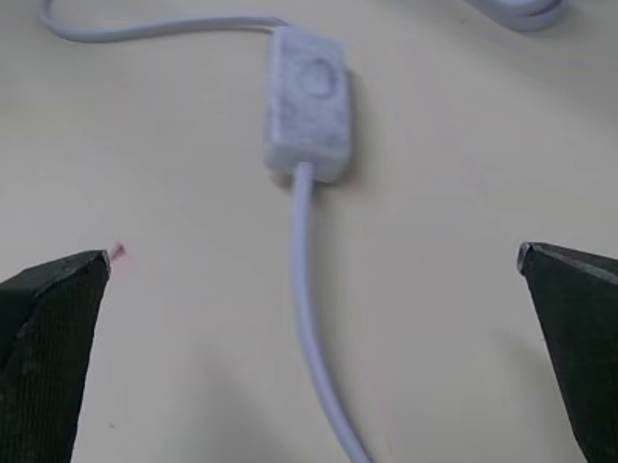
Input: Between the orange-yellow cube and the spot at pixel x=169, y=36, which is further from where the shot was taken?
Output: I'd need a view that shows the orange-yellow cube, and this one doesn't.
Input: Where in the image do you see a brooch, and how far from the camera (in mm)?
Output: I can't spot any brooch.
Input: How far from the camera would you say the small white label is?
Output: I don't see any small white label in this image.
Input: what depth is the switch at
Output: about 184 millimeters
